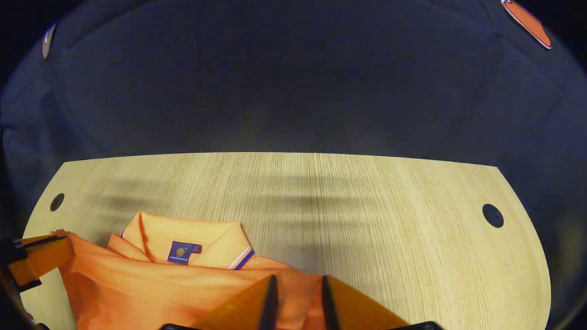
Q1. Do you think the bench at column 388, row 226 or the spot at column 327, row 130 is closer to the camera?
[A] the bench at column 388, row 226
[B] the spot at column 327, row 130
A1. [A] the bench at column 388, row 226

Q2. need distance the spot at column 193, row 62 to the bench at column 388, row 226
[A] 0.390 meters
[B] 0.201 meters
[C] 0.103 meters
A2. [A] 0.390 meters

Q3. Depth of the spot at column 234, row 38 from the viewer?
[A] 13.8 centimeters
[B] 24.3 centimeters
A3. [B] 24.3 centimeters

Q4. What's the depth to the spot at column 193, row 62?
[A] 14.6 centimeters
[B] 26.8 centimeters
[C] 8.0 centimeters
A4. [B] 26.8 centimeters

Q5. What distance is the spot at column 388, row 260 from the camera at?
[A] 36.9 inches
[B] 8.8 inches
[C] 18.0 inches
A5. [B] 8.8 inches

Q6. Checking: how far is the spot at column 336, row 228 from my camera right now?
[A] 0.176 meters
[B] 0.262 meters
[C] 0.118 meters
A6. [B] 0.262 meters

